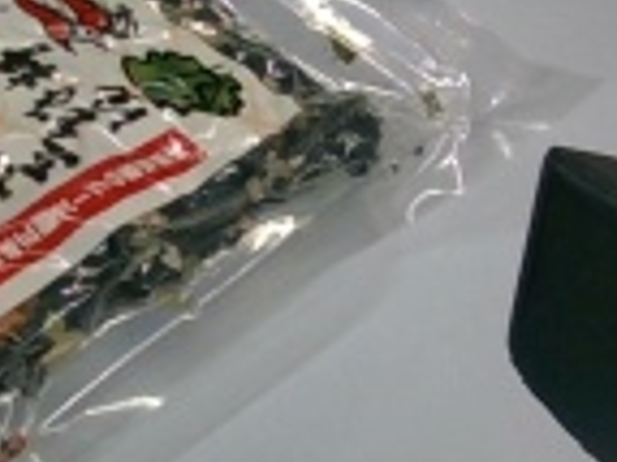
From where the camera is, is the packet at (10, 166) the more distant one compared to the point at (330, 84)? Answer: no
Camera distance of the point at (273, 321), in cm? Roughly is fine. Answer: 24 cm
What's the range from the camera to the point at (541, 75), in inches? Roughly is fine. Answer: 12 in
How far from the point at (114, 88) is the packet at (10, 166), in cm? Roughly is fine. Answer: 4 cm
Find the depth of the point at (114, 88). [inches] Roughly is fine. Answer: 10 in
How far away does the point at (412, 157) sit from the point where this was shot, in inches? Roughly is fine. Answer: 11 in
